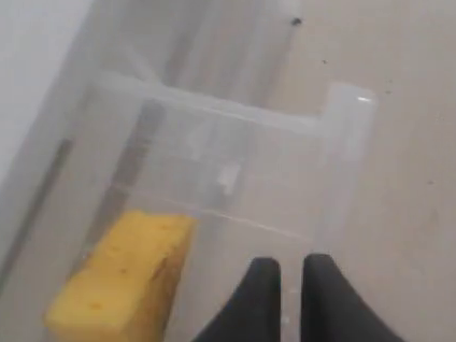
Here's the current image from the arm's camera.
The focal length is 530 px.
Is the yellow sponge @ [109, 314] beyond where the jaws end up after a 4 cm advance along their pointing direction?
yep
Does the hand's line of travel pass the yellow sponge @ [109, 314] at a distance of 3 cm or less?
nope
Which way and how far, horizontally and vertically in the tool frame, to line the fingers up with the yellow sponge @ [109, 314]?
left 6.8 cm, then down 4.5 cm
